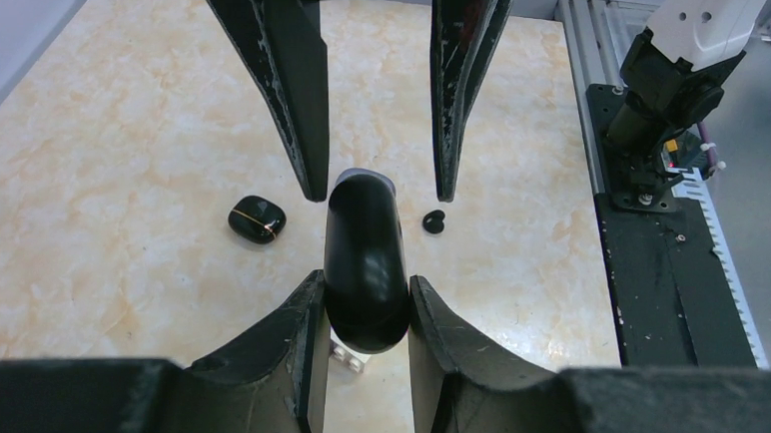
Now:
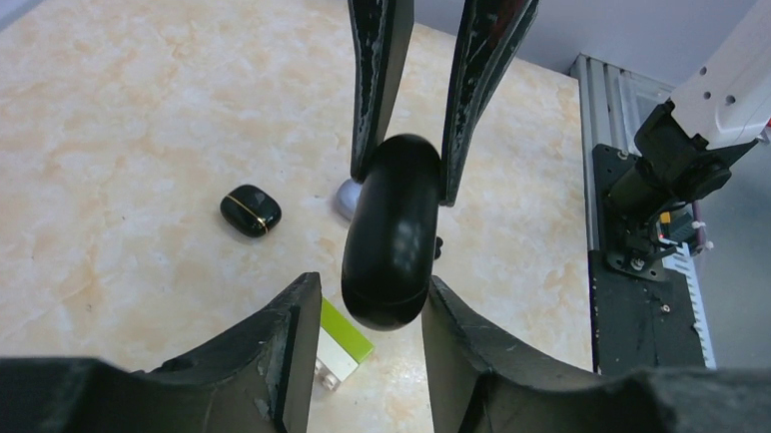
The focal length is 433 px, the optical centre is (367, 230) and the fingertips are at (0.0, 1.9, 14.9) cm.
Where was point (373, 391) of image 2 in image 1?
[399, 366]
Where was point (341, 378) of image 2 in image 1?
[364, 360]
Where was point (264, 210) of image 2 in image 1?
[268, 216]
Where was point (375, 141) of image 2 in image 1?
[314, 170]
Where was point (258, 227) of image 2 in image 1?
[266, 234]
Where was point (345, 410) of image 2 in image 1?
[375, 388]
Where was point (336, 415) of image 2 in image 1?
[367, 394]
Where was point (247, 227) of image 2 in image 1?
[256, 236]
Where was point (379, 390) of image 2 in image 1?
[404, 364]
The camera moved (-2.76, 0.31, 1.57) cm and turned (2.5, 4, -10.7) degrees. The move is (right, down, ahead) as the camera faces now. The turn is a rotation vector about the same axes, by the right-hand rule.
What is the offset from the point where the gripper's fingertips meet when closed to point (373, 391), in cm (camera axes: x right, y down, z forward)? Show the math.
In image 1: (399, 366)
Lens distortion: small
Without the rotation = (399, 366) rotated by (-2.5, -4, 10.7) degrees = (341, 388)
Parallax in x = 341 - 373 = -32 px
Pixels from centre = 341 - 367 = -26 px
Depth = (focal length × move right - pixels from centre × move ahead) / parallax = (433 × (-2.76) - (-26) × 1.57) / (-32) = (-1195.08 - (-40.82)) / (-32) = -1154.26 / (-32) = 36.1 cm
Right of the camera = (x - centre x) × depth / focal length = (373 - 367) × 36.1 / 433 = 0.5 cm
Down from the camera = (y - centre y) × depth / focal length = (391 - 230) × 36.1 / 433 = 13.4 cm
Offset = (right, down, depth) - fingertips = (0.5, 13.4, 36.1) - (0.0, 1.9, 14.9) = (0.5, 11.5, 21.2) cm
Between the fingers? no
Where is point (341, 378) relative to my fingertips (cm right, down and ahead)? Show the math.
In image 1: (364, 360)
Lens distortion: small
Without the rotation = (364, 360) rotated by (-2.5, -4, 10.7) degrees = (307, 376)
Parallax in x = 307 - 341 = -34 px
Pixels from centre = 307 - 367 = -60 px
Depth = (focal length × move right - pixels from centre × move ahead) / parallax = (433 × (-2.76) - (-60) × 1.57) / (-34) = (-1195.08 - (-94.2)) / (-34) = -1100.88 / (-34) = 32.4 cm
Right of the camera = (x - centre x) × depth / focal length = (341 - 367) × 32.4 / 433 = -1.9 cm
Down from the camera = (y - centre y) × depth / focal length = (378 - 230) × 32.4 / 433 = 11.1 cm
Offset = (right, down, depth) - fingertips = (-1.9, 11.1, 32.4) - (0.0, 1.9, 14.9) = (-1.9, 9.2, 17.5) cm
Between the fingers? no
